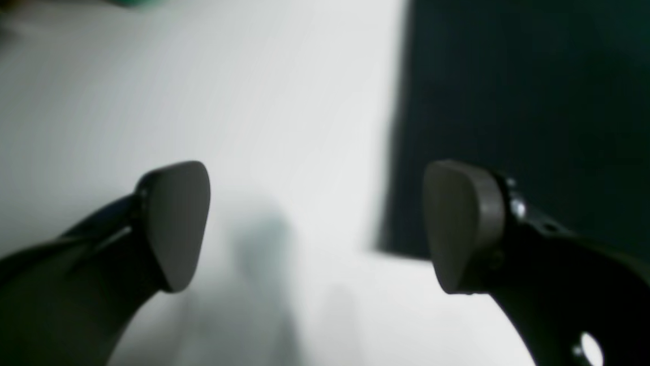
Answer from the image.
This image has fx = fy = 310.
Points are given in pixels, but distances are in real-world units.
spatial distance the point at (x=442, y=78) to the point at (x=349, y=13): 5.1 inches
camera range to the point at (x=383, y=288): 7.4 inches
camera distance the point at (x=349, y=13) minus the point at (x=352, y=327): 5.5 inches
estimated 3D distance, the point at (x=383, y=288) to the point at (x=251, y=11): 12.9 inches
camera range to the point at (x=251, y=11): 13.7 inches
